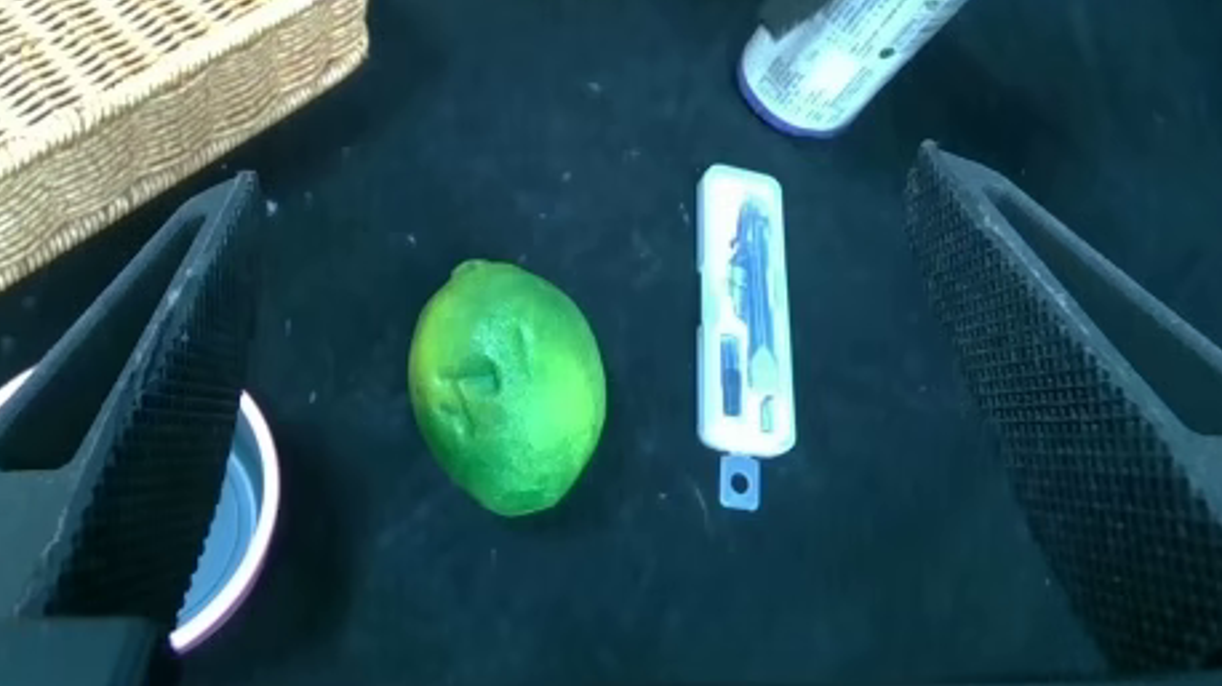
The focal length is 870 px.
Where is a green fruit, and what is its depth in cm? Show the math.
Pixel: (508, 369)
Edge pixels: (421, 314), (589, 454)
Span in pixels = √((589 − 421)² + (454 − 314)²) = 219 px
Real span ≈ 7.0 cm
Distance = focal length × real span ÷ span in pixels = 870 × 7.0 ÷ 219 = 27.8 cm
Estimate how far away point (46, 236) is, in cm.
29.9
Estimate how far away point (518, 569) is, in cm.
29.7
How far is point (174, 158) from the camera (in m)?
0.324
